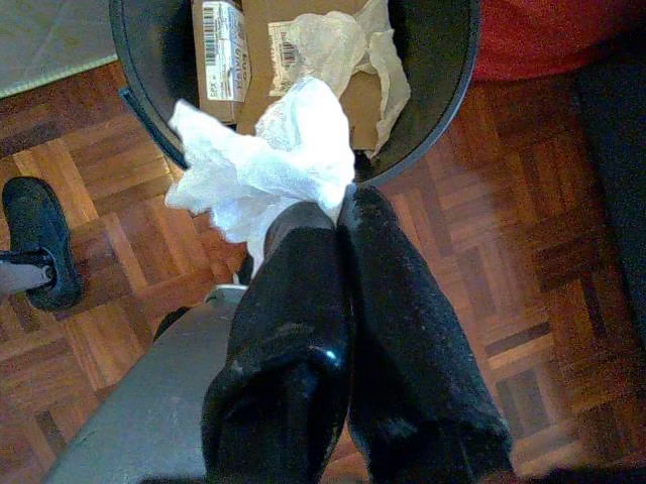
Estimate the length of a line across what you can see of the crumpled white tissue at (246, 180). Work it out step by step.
True size ≈ 5.2 cm
Opposite edges: (165, 196), (354, 160)
Size in pixels = √((354 - 165)² + (196 - 160)²) = 192 px
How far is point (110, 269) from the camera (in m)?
0.630
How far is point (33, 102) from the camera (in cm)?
58.0
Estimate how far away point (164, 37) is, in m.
0.393
